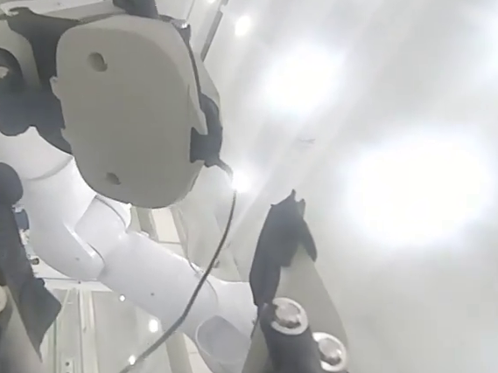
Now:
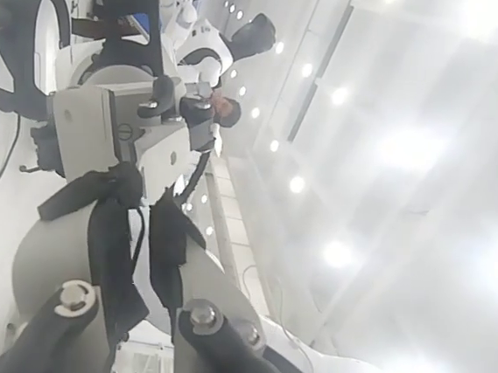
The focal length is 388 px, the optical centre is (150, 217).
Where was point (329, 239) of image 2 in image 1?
[232, 168]
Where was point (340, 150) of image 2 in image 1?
[242, 82]
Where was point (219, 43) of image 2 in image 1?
out of view
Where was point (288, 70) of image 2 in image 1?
out of view
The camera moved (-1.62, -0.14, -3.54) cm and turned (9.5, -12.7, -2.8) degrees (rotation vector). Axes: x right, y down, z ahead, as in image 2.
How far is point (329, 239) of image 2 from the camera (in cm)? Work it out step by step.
In image 1: (232, 168)
Lens distortion: small
Corrected for the turn = (232, 168) rotated by (-9.5, 12.7, 2.8) degrees = (328, 238)
Parallax in x = 328 − 329 = -1 px, too small to triangulate
Depth by eye ≈ 585.9 cm
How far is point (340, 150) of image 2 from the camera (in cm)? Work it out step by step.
In image 1: (242, 82)
Lens distortion: small
Corrected for the turn = (242, 82) rotated by (-9.5, 12.7, 2.8) degrees = (339, 150)
Parallax in x = 339 − 340 = -1 px, too small to triangulate
Depth by eye ≈ 585.7 cm
